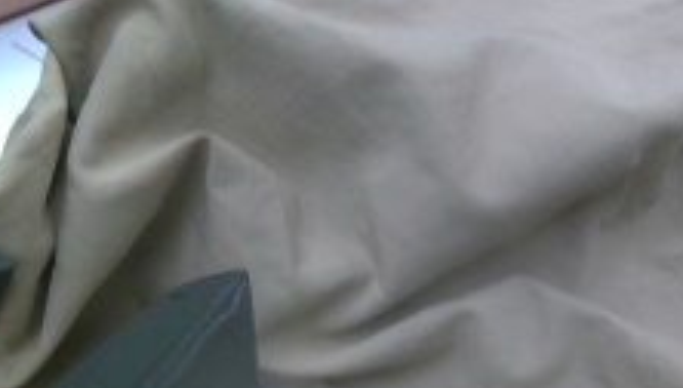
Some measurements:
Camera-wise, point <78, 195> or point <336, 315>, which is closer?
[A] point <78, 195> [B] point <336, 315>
A
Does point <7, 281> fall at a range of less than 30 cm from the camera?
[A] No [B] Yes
B
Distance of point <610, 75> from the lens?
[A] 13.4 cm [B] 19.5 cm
B
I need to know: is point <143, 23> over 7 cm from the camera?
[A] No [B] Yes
B
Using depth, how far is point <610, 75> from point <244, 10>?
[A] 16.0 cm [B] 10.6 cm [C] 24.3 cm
B
